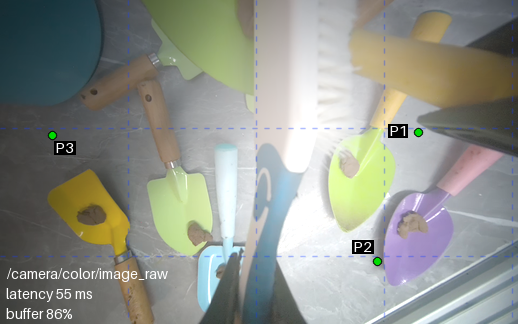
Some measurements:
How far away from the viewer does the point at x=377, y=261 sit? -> 22.1 cm
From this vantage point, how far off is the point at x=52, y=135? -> 22.6 cm
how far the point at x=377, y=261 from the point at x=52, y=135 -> 42.8 cm
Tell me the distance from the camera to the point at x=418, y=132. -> 20.5 cm
